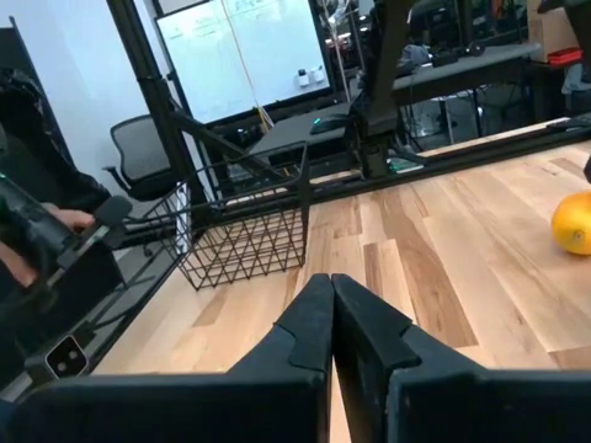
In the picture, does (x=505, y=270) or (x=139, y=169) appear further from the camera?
(x=139, y=169)

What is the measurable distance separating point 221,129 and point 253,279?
317.6 centimetres

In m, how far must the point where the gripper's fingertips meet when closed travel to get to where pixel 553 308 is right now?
0.32

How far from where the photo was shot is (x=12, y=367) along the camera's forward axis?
208.0cm

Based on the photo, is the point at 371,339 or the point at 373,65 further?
the point at 373,65

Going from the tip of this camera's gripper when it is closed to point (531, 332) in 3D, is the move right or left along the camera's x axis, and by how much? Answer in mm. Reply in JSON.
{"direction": "right", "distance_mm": 180}

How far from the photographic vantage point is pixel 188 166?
0.78m

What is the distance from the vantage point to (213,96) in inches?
135.61

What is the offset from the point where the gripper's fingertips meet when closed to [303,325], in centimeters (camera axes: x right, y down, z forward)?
(-1.0, 0.0, -3.5)

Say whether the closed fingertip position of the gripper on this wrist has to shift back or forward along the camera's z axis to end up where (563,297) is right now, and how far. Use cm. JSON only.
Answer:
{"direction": "forward", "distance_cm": 23.7}

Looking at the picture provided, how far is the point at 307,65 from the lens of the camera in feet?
10.70

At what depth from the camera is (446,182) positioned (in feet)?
2.24

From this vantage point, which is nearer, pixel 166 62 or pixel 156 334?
pixel 156 334

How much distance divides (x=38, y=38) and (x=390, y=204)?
3.38m

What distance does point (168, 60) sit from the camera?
132.28 inches

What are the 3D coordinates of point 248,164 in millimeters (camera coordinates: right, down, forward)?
(-90, -109, 763)

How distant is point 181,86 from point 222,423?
12.250 feet

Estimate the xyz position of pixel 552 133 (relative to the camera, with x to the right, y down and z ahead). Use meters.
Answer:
(0.472, -0.162, 0.723)

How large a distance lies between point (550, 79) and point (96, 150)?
3376 millimetres

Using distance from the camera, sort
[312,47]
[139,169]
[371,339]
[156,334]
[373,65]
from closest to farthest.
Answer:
1. [371,339]
2. [156,334]
3. [373,65]
4. [312,47]
5. [139,169]

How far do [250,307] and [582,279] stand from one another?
34.4cm

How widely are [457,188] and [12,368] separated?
2410 mm

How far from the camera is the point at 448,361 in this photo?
6.1cm

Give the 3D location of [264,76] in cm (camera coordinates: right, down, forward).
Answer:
(-26.2, -121.1, 333.4)

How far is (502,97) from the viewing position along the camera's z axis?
2777mm

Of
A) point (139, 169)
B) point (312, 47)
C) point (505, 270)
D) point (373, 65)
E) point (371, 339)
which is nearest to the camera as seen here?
point (371, 339)

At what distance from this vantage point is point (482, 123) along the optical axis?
9.100ft
